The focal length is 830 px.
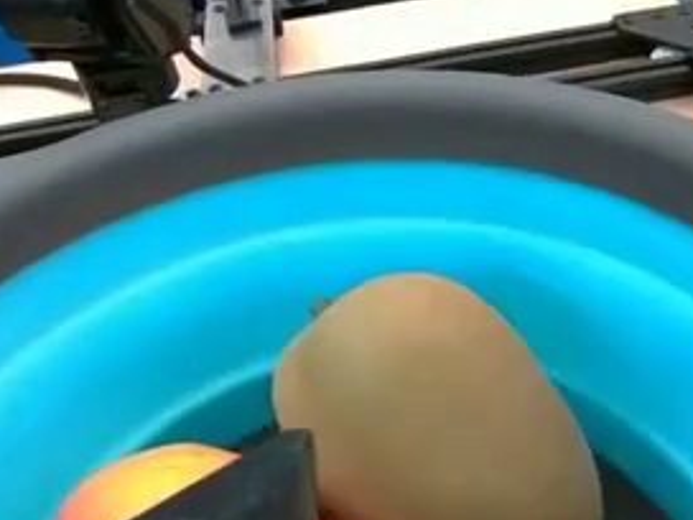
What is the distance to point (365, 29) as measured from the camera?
25.36 inches

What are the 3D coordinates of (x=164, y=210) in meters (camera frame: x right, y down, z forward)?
(-0.036, -0.010, 0.174)

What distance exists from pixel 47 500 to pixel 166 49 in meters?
0.370

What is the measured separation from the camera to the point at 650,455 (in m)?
0.155

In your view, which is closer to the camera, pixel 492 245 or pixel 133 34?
pixel 492 245

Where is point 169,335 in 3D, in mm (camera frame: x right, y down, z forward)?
(-36, 16, 176)

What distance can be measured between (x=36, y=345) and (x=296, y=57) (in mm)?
490

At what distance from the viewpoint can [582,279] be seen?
15.9cm

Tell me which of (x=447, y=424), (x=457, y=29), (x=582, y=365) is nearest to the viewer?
(x=447, y=424)

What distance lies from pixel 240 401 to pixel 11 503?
48 millimetres

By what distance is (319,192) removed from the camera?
6.87 inches

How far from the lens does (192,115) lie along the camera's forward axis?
0.567ft

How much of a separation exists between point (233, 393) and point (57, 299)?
0.041 m

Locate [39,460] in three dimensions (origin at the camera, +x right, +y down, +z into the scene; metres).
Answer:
(-0.059, 0.039, 0.165)

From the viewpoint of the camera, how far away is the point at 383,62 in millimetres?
601

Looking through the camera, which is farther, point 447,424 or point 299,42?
point 299,42

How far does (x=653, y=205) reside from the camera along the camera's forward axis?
150 millimetres

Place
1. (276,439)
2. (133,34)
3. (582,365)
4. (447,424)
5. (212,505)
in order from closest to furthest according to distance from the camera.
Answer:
(212,505) → (276,439) → (447,424) → (582,365) → (133,34)

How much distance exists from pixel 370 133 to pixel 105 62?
369 millimetres

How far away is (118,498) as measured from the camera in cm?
14.6

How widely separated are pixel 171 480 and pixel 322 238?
0.058 metres

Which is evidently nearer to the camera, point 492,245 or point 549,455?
point 549,455

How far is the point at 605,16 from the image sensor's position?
60.9 centimetres
